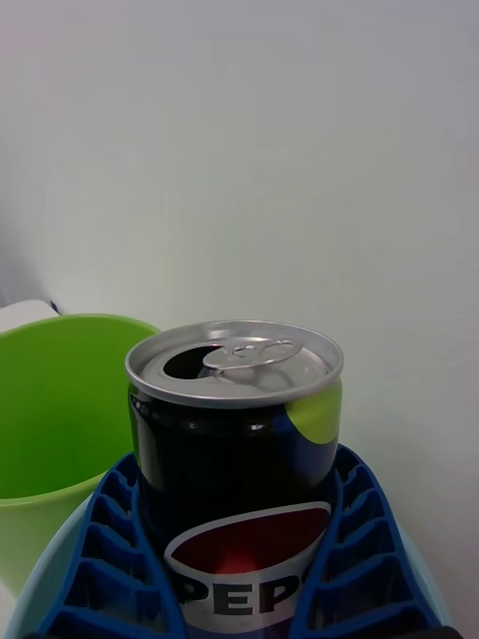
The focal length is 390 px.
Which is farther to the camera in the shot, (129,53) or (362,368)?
(129,53)

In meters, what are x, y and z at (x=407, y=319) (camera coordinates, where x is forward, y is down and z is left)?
(0.249, -0.002, -0.110)

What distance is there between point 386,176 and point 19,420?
324 mm

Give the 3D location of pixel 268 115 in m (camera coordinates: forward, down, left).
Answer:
(0.259, -0.138, -0.022)

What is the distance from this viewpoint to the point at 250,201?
30.0 centimetres

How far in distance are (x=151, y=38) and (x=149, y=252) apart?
19.6 cm

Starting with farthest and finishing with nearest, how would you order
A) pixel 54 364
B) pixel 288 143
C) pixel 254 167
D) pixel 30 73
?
pixel 30 73
pixel 54 364
pixel 254 167
pixel 288 143

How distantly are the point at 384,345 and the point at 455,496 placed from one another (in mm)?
121

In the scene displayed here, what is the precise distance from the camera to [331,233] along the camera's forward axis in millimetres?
262

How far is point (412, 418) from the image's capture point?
0.276m

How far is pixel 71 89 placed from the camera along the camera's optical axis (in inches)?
16.26

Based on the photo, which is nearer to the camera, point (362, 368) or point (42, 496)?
point (42, 496)

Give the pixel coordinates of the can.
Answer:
[238,448]

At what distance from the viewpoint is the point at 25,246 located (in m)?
0.729

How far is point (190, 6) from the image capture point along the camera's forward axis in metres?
0.267

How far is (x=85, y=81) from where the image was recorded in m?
0.390

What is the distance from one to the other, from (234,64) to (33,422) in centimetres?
31.6

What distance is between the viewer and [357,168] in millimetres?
232
